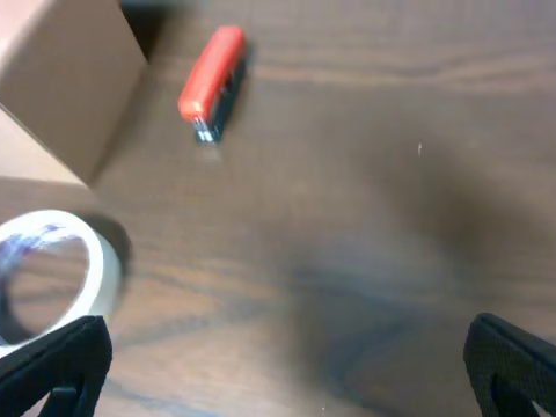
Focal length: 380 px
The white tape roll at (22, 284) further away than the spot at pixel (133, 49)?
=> no
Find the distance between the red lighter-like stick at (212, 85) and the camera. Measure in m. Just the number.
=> 0.267
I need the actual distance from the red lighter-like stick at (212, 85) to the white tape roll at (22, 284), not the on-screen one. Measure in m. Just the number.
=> 0.185
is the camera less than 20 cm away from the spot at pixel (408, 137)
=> no
